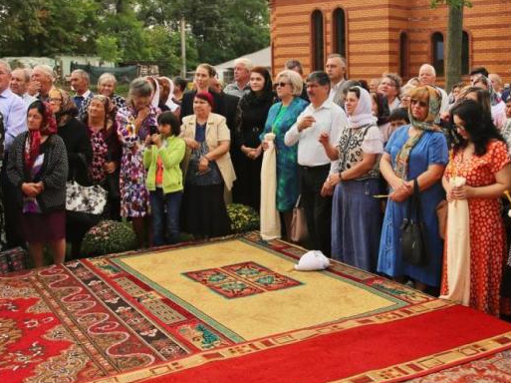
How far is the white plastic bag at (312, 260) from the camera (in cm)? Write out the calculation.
Opposite edges: (294, 266), (330, 264)
Actual size ~ 34.7 cm
Size in the image = sqrt((330 - 294)**2 + (266 - 264)**2) = 36 px
Focal length ~ 630 px
Depth = focal length * actual size / size in the image = 630 * 34.7 / 36 = 607.2 cm
